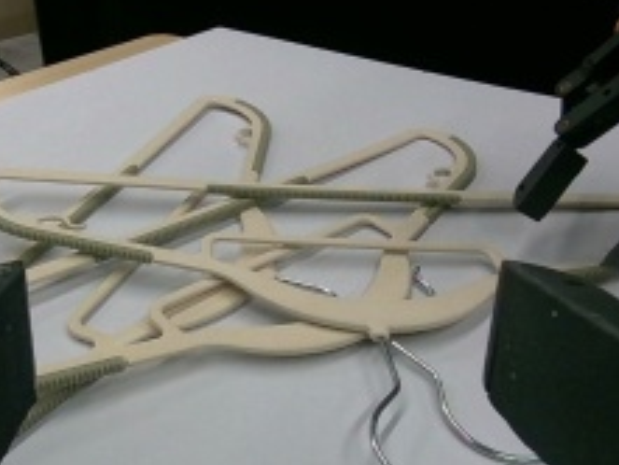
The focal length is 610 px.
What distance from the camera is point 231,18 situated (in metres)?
1.332

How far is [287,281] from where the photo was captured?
0.309 metres

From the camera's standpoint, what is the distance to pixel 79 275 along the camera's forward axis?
0.294 metres

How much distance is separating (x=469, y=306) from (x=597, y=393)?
22.6 cm

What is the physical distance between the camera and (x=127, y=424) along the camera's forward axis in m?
0.221

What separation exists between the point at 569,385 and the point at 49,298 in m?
0.248

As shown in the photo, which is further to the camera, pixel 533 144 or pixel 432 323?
pixel 533 144

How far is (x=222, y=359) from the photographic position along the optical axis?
25.7 centimetres

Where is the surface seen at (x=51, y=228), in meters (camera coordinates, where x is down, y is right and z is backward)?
(-0.002, -0.137, -0.305)

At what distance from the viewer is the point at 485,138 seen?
481 mm

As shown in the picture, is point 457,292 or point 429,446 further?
point 457,292

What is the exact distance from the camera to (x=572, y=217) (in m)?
0.393

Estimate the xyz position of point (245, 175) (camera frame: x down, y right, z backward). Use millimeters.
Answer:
(-37, -43, -393)

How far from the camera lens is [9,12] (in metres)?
1.775

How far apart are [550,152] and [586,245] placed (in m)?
0.067

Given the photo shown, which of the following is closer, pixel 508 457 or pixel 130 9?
pixel 508 457

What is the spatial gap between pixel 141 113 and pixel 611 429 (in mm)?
450

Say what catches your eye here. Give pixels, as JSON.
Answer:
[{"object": "wire hook", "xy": [376, 432]}]
